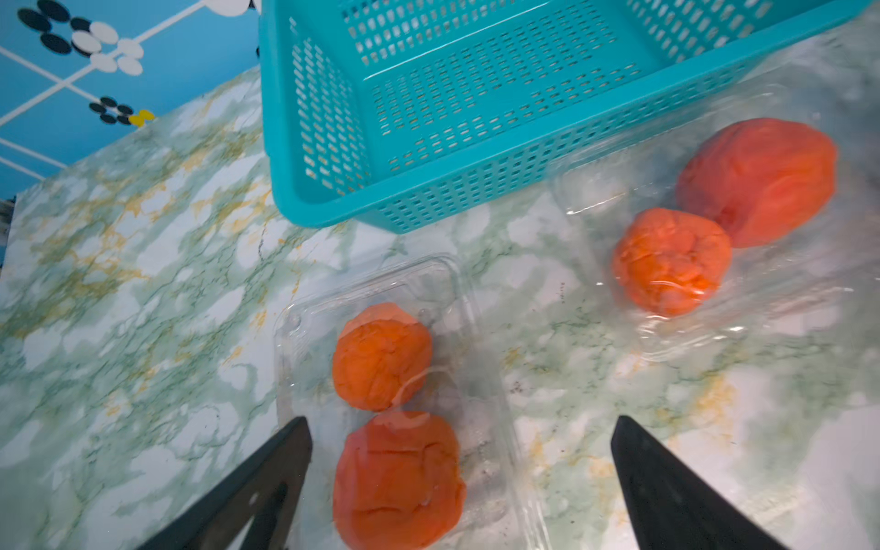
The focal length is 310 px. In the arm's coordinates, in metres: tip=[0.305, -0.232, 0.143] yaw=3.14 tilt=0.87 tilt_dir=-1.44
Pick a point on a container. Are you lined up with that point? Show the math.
Container: pixel (462, 394)
Going straight down, the gripper lands at: (486, 409)
Gap right in the picture ≈ -0.017 m
Gap up in the picture ≈ 0.010 m
Picture right, in the arm's axes = (cos(yaw), sin(yaw)) = (cos(3.14), sin(3.14)) = (-1.000, 0.002)
Picture up, in the arm's axes = (-sin(yaw), cos(yaw)) = (-0.002, -1.000)
Move = gap right × picture right + gap up × picture up = -0.017 × (-1.000, 0.002) + 0.010 × (-0.002, -1.000) = (0.017, -0.010) m
New position = tip + move = (0.305, -0.232) + (0.017, -0.010) = (0.322, -0.242) m
Distance to move = √(0.017² + (-0.010)²) = 0.01972 m
Lined up (within 0.02 m)? 0.01972 < 0.02, so yes
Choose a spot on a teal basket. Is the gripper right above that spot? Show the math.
Teal basket: pixel (426, 101)
Going straight down, the gripper lands at: (486, 409)
Gap right in the picture ≈ -0.050 m
Gap up in the picture ≈ 0.276 m
Picture right, in the arm's axes = (cos(yaw), sin(yaw)) = (cos(3.14), sin(3.14)) = (-1.000, 0.002)
Picture up, in the arm's axes = (-sin(yaw), cos(yaw)) = (-0.002, -1.000)
Move = gap right × picture right + gap up × picture up = -0.050 × (-1.000, 0.002) + 0.276 × (-0.002, -1.000) = (0.049, -0.276) m
New position = tip + move = (0.305, -0.232) + (0.049, -0.276) = (0.354, -0.508) m
Distance to move = √(0.049² + (-0.276)²) = 0.280 m
Lined up (within 0.02 m)? 0.280 ≥ 0.02, so no
